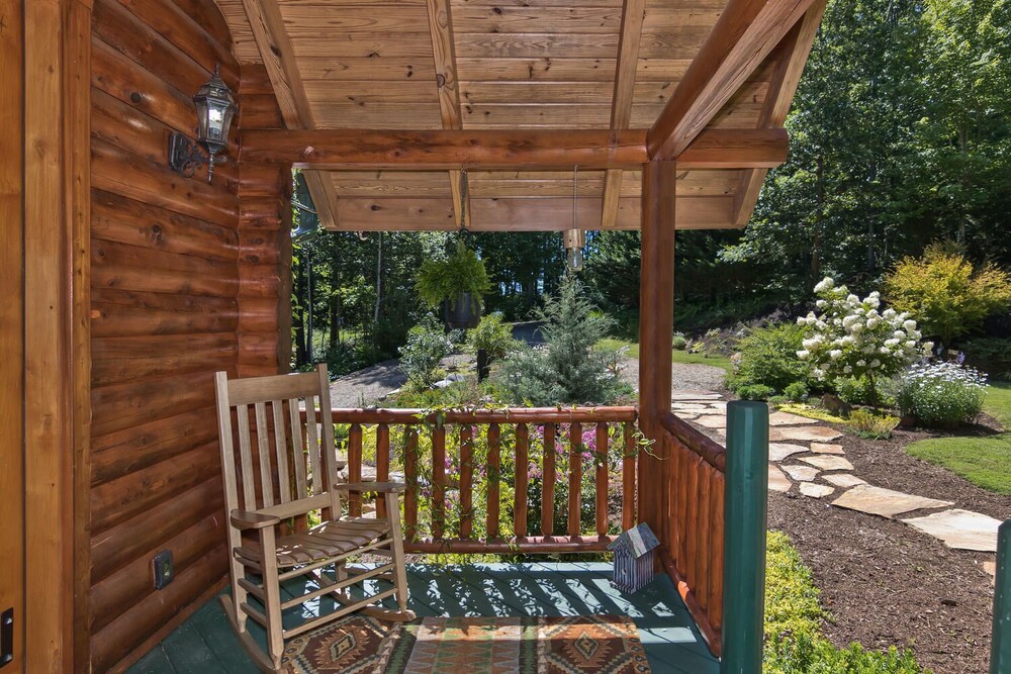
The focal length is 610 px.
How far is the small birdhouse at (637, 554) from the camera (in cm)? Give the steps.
Opposite edges: (634, 525), (634, 593)
Actual size ≈ 31.8 cm
Size in pixels = 593 - 525 = 68 px
Distance from the camera = focal length · actual size / size in pixels = 610 · 31.8 / 68 = 285.3 cm
